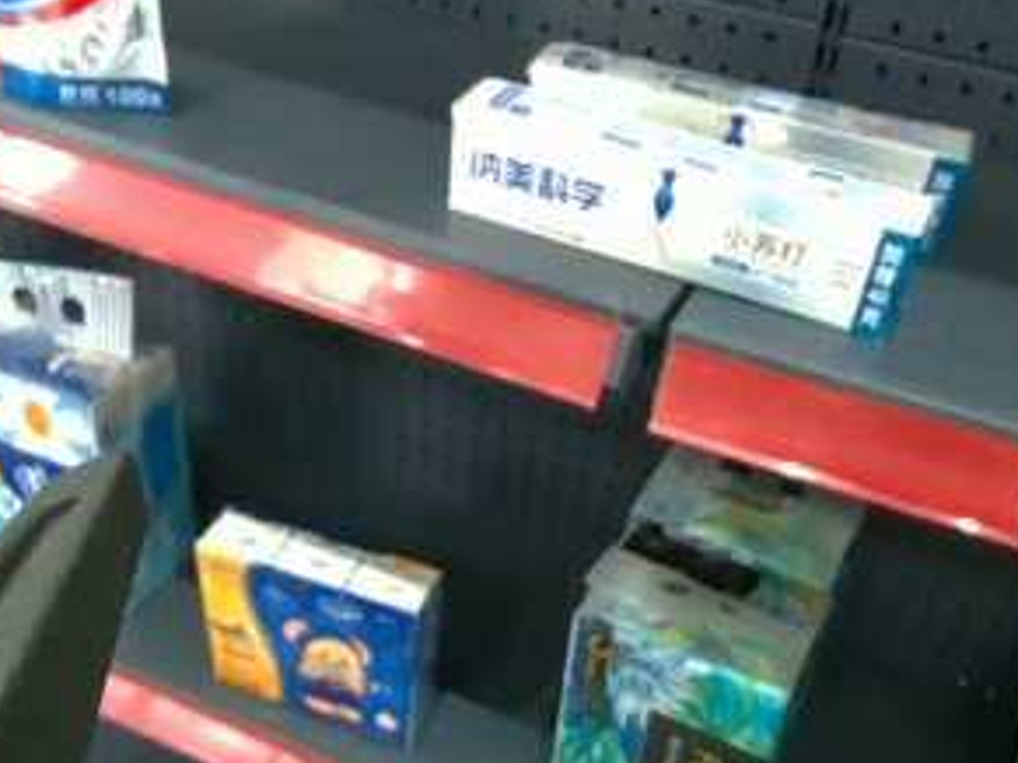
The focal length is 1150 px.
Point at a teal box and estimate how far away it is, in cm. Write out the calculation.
Location: (743, 516)
Opposite edges: (643, 493), (839, 568)
Size in the image = √((839 - 643)² + (568 - 493)²) = 210 px
Actual size ≈ 13.2 cm
Distance = focal length × actual size / size in the image = 1150 × 13.2 / 210 = 72.3 cm
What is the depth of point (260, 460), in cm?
106.5
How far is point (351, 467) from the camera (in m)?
1.033
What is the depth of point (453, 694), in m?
0.859
